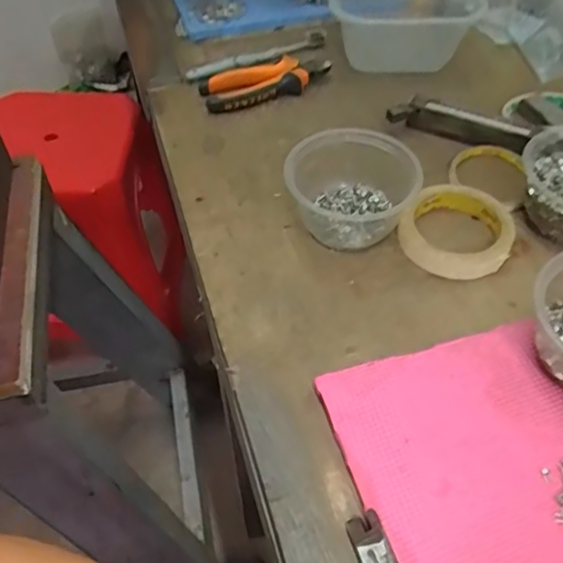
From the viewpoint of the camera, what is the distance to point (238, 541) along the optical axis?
3.294 ft

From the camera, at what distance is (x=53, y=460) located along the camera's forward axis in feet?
1.971

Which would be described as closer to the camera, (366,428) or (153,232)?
(366,428)

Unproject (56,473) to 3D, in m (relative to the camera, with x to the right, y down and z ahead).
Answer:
(-0.229, 0.195, 0.612)

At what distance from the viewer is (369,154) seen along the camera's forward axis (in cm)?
54.3

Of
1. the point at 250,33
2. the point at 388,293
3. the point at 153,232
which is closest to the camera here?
the point at 388,293

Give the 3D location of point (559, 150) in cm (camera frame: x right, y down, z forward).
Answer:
(26.0, -12.2, 56.3)

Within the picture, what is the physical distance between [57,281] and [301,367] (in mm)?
452

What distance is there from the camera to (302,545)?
381 millimetres

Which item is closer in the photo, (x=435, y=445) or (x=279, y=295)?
(x=435, y=445)

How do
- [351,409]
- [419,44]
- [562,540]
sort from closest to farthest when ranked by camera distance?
[562,540], [351,409], [419,44]

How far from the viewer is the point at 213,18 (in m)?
0.750

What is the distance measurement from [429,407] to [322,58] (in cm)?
44.6

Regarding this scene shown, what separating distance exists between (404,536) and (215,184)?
35.4 cm

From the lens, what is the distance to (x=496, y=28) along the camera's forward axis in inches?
30.16

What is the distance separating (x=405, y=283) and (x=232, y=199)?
18.0 cm

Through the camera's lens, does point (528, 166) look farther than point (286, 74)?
No

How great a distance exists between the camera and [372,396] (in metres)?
0.431

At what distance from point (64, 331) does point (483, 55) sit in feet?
2.911

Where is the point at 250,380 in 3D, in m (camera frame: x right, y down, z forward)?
(-0.023, 0.074, 0.455)

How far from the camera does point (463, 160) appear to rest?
1.985 ft

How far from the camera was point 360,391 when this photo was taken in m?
0.434

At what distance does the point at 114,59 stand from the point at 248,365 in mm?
1259
